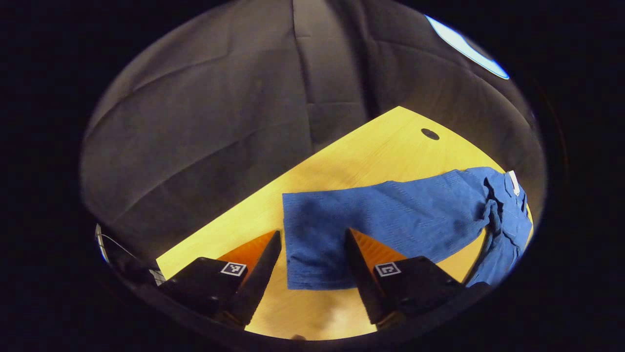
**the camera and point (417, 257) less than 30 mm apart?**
No.

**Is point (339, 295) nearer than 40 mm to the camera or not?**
No.

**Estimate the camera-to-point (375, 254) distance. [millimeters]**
91 mm.

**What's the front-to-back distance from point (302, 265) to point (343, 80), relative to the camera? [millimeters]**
301 mm.

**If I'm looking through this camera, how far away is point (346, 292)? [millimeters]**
107 mm.

